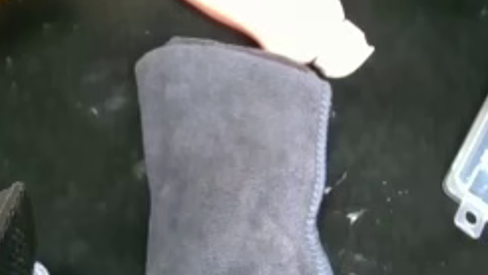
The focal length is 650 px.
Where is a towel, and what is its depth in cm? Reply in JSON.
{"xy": [234, 242], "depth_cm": 27.3}
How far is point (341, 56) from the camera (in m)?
0.329
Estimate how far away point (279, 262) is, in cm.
27.9
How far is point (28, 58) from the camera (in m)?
0.304
